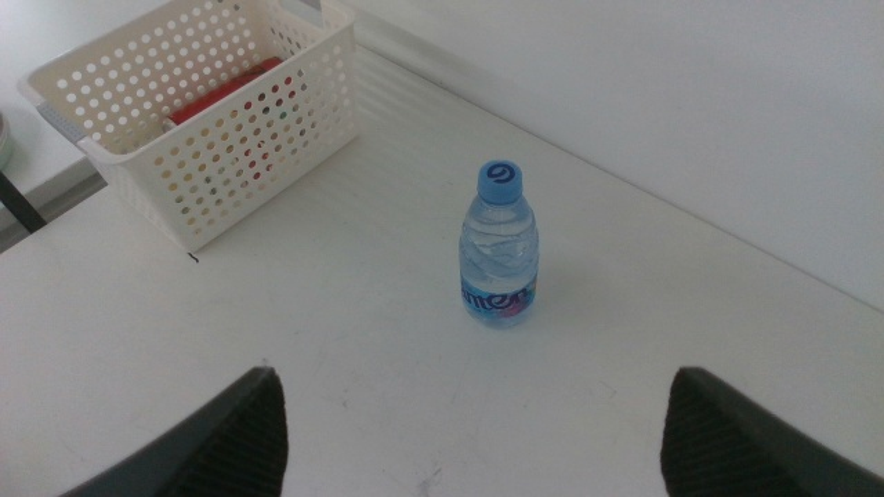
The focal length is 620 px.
**Would the bottle at pixel column 499, row 234 slide through a gap that the blue cap at pixel column 499, row 188 only barely fits through?
(A) yes
(B) no**
(B)

**If a short strip of tape had to go all the way around its width, which is it more likely to reach around, the bottle at pixel column 499, row 234 or the blue cap at pixel column 499, row 188?
(A) the bottle
(B) the blue cap**
(B)

**Suppose the planner mirrors the frame horizontally. Which side, left or right, holds the basket at pixel column 198, row 173?
(A) right
(B) left**
(A)

